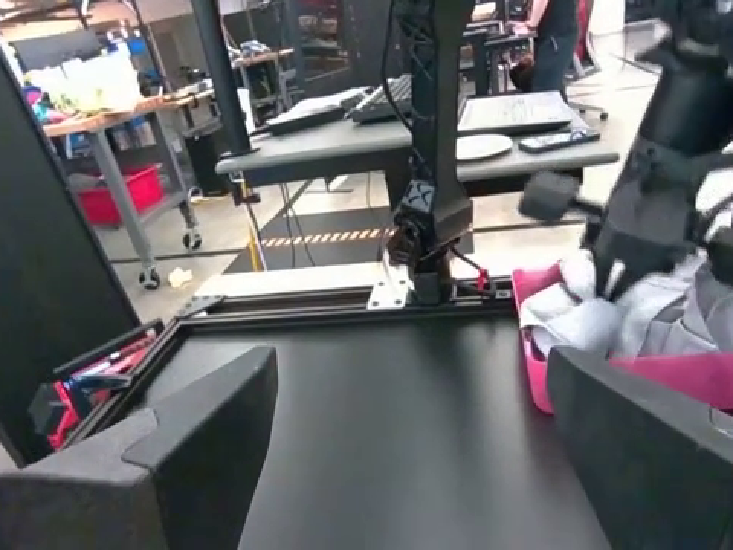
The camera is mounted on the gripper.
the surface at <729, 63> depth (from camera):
30.9 cm.
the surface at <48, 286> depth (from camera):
159.6 cm.
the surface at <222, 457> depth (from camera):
7.7 cm.
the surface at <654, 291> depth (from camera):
46.9 cm.
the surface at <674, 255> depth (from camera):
33.0 cm.
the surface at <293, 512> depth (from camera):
41.7 cm.
